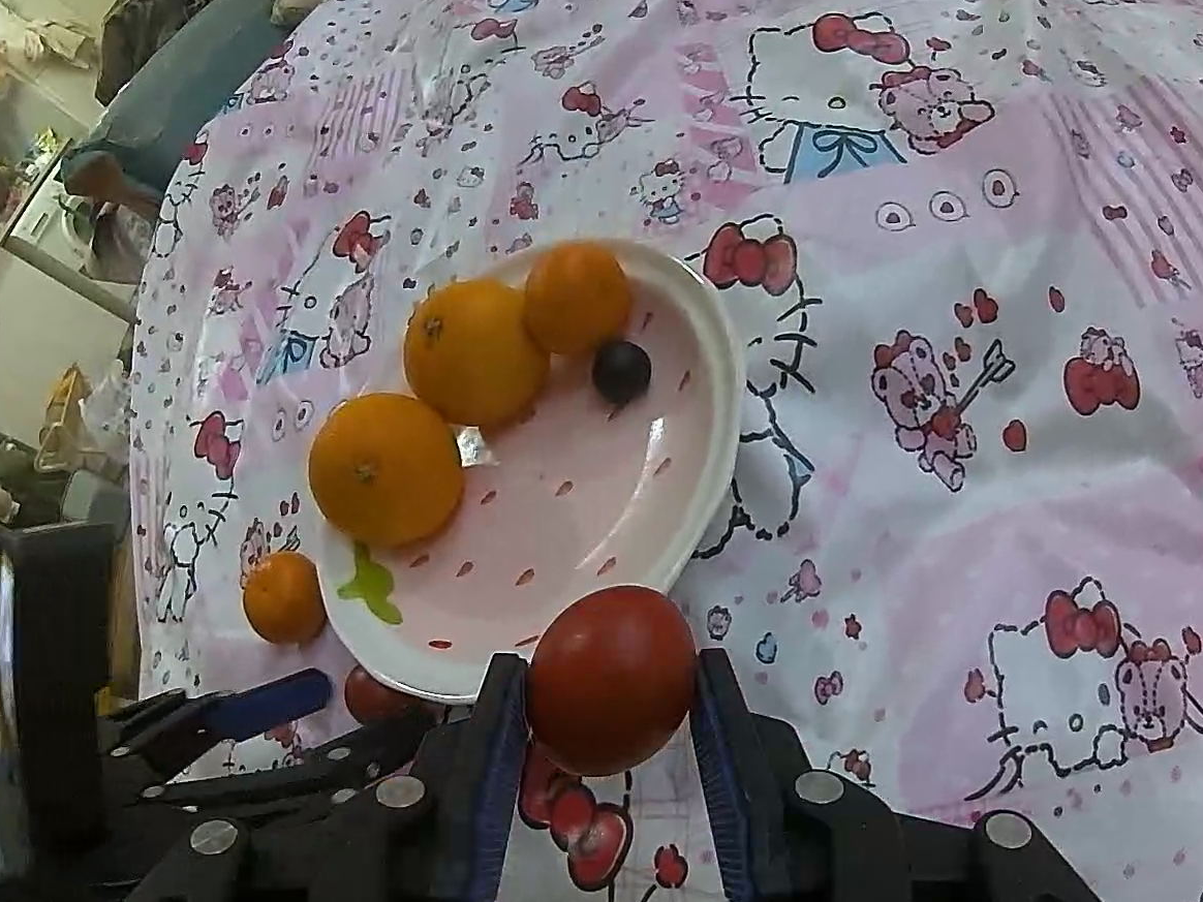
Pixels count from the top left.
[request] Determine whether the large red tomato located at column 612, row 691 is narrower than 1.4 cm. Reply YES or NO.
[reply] NO
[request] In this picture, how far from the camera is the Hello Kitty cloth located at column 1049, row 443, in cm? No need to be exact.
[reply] approximately 17 cm
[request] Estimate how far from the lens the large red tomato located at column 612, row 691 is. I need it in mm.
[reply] approximately 105 mm
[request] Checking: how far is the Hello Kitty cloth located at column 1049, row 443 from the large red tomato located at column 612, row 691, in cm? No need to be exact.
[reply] approximately 16 cm
